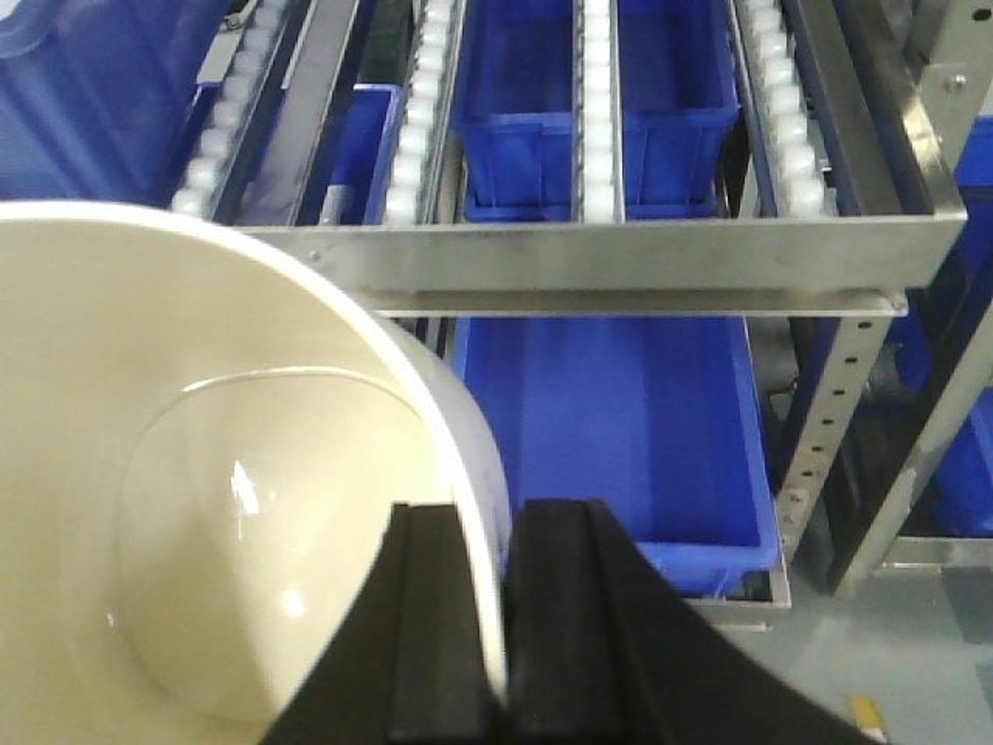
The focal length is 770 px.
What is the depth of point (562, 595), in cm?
9.0
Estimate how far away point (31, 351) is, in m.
0.146
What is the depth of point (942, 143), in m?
0.542
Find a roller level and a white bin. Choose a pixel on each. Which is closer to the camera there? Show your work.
Roller level: pixel (598, 93), depth ≈ 61.8 cm
White bin: pixel (200, 511), depth ≈ 17.6 cm
Comparison: 17.6 < 61.8
Closer: white bin
